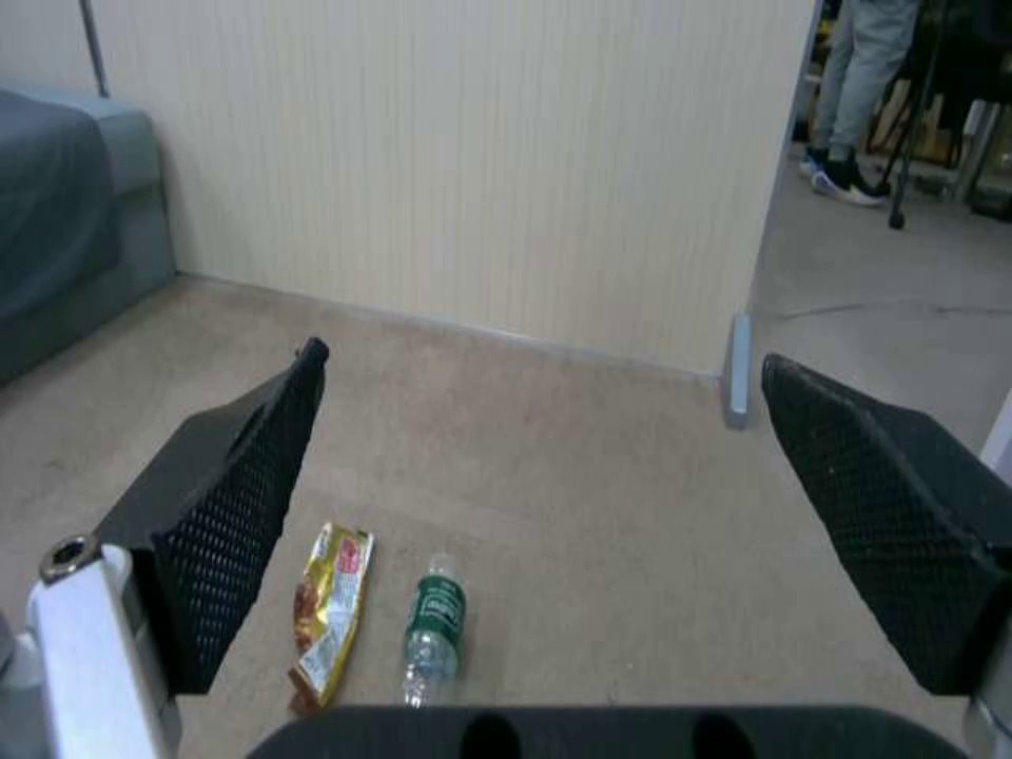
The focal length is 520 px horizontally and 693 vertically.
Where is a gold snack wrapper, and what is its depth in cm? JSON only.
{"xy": [332, 588], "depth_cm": 60.4}
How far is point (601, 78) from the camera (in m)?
0.917
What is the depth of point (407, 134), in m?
1.008
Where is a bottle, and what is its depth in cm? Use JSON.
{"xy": [433, 630], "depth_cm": 52.3}
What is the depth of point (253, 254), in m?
1.156
